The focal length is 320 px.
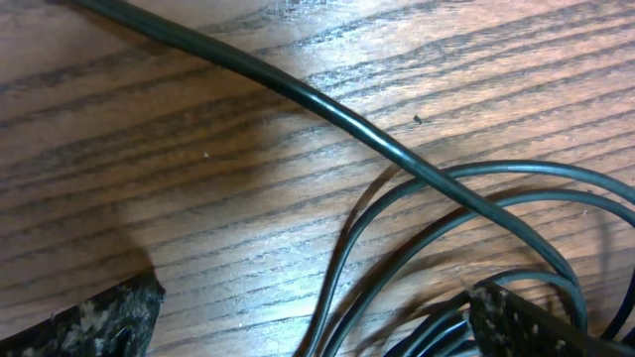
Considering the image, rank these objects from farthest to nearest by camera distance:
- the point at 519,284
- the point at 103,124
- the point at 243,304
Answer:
the point at 519,284 > the point at 243,304 > the point at 103,124

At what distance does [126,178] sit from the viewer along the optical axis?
8.5 centimetres

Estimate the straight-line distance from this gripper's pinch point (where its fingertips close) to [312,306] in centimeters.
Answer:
1.9

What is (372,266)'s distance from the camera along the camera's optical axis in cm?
11.1

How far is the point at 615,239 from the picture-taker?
0.437 ft

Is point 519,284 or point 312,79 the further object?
point 519,284

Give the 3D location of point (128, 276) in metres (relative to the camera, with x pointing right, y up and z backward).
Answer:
(-0.056, -0.028, -0.094)

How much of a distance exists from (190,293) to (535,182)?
0.406 feet

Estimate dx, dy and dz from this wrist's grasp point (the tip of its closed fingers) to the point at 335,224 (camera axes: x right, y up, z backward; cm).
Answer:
(0.6, 1.9, -0.8)

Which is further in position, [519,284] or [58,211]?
[519,284]

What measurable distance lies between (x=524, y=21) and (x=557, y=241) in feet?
0.279

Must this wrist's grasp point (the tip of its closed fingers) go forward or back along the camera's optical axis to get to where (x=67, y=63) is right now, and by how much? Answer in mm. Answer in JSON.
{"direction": "back", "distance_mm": 20}

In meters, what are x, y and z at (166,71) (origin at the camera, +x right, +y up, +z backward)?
(-0.038, 0.027, -0.080)

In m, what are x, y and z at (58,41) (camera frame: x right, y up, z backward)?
(-0.060, 0.032, -0.073)

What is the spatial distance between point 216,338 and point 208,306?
0.013m

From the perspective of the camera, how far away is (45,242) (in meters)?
0.086

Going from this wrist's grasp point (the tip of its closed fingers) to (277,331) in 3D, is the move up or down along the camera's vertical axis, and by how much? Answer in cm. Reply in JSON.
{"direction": "down", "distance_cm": 1.9}

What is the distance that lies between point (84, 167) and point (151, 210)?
0.020 metres

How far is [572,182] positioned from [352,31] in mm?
101

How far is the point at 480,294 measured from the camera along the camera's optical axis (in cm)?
9.0

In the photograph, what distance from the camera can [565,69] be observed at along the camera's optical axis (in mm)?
104

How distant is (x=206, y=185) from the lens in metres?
0.091

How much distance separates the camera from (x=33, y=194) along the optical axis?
0.269ft

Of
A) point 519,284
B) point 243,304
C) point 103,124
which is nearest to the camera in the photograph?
point 103,124

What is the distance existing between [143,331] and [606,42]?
0.167m

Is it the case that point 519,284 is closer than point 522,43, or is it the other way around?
point 522,43

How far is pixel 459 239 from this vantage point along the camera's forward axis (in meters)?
0.116
